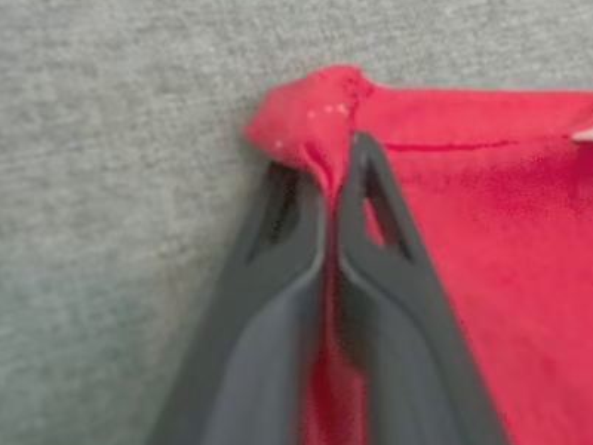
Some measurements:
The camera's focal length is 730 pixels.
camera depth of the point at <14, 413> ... 8 cm
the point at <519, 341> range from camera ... 11 cm
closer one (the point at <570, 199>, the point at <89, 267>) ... The point at <89, 267>
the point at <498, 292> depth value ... 11 cm
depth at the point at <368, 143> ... 10 cm
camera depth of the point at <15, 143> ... 8 cm
